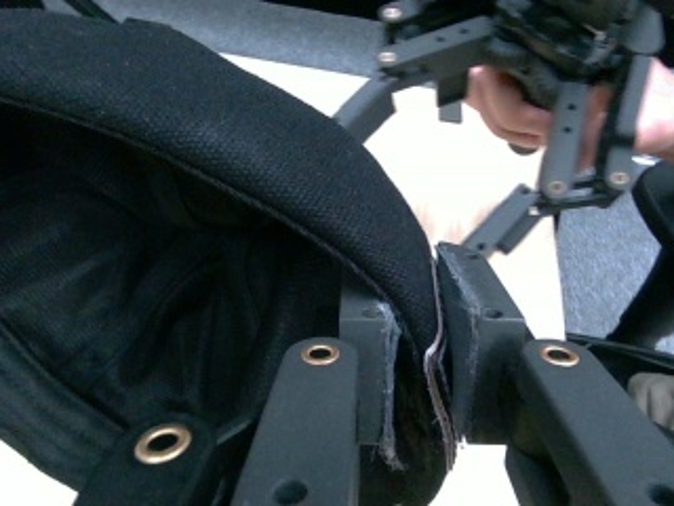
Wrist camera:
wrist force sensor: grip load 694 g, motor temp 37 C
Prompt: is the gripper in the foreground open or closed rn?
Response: Closed on something

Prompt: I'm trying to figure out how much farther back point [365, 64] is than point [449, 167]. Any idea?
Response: 93.3 centimetres

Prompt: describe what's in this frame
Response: A dark gripper pinches the edge of a curved black fabric item over a white surface, with a person's hand and another dark linkage mechanism in the background.

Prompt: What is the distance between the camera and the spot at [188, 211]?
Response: 19.4 centimetres

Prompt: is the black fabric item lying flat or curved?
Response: Curved

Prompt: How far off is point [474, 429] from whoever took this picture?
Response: 8.4 centimetres

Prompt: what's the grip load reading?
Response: The grip load is 694 g.

